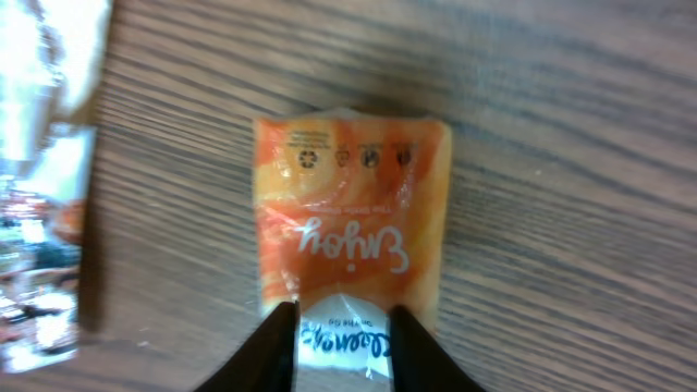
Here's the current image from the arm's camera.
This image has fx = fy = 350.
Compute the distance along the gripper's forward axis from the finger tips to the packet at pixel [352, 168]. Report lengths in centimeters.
1.2 cm
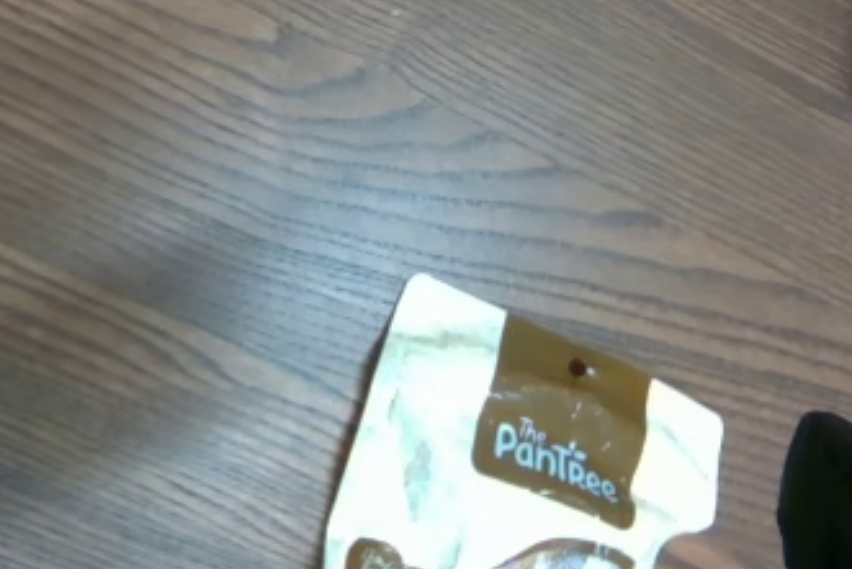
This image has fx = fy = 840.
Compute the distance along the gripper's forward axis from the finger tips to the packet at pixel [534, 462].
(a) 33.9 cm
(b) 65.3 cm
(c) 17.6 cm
c
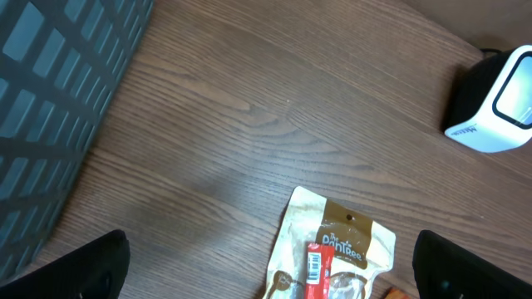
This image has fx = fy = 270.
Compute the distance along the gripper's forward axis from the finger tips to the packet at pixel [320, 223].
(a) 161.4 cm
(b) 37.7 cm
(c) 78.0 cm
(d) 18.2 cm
d
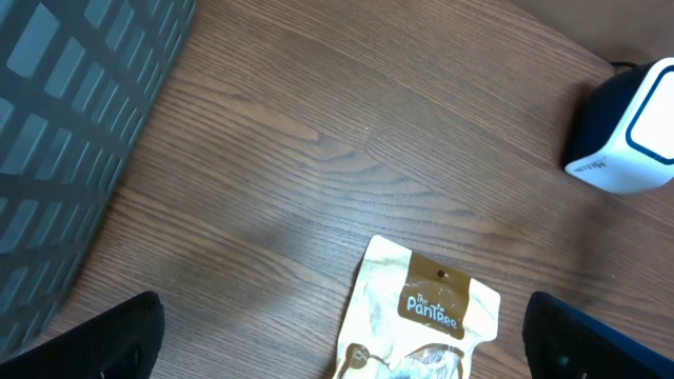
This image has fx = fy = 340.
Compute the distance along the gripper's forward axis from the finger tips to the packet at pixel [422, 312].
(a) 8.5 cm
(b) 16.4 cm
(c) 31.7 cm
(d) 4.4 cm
b
